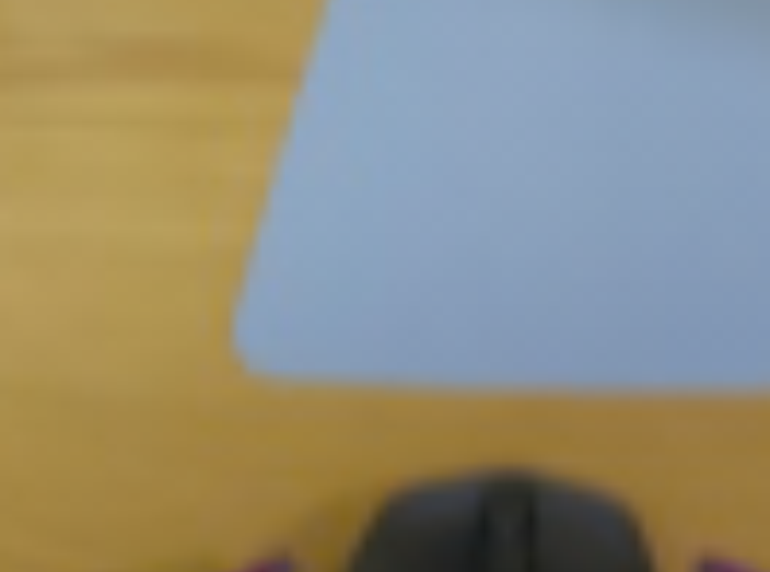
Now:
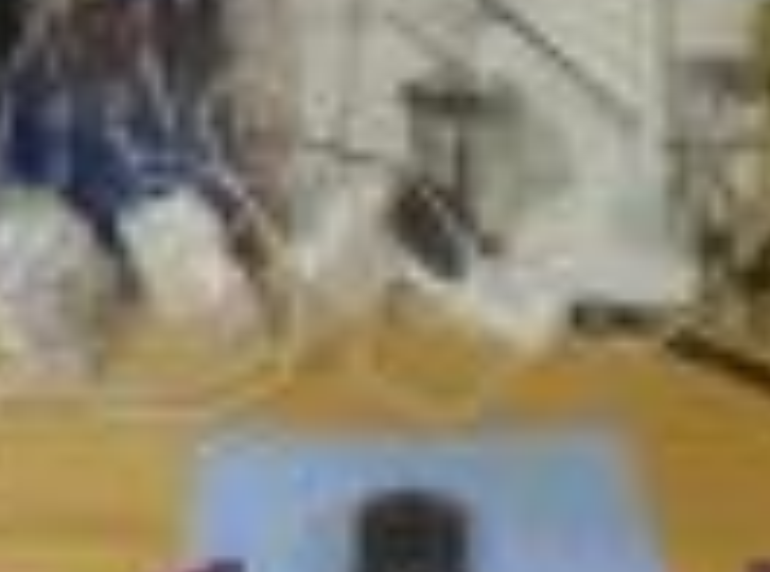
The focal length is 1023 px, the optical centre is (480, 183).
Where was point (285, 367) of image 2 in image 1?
out of view
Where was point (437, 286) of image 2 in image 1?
out of view
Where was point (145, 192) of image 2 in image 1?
out of view
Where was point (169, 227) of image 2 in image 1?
out of view
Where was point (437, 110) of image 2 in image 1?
out of view
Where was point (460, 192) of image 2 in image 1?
out of view
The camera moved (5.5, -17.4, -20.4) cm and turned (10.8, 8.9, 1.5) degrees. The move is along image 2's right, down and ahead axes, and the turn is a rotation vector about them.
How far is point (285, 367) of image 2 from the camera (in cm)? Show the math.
Same point in image 1: out of view, so can't triangulate
Depth by eye ≈ 66.9 cm
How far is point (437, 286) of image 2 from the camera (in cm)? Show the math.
Same point in image 1: out of view, so can't triangulate
Depth by eye ≈ 71.7 cm
